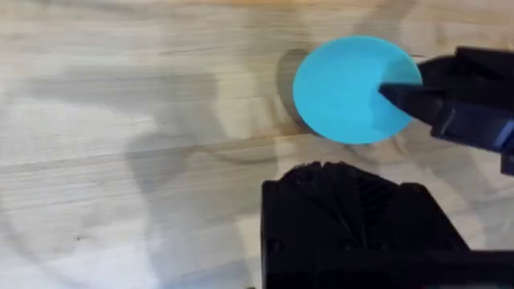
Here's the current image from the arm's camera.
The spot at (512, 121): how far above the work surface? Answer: Measured up from the work surface, the spot at (512, 121) is at 18.3 centimetres.
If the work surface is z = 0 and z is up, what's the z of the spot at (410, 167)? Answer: The spot at (410, 167) is 0.0 centimetres above the work surface.
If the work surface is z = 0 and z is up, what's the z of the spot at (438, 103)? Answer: Relative to the work surface, the height of the spot at (438, 103) is 14.7 centimetres.
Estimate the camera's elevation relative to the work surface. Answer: The camera is 30.3 centimetres above the work surface.
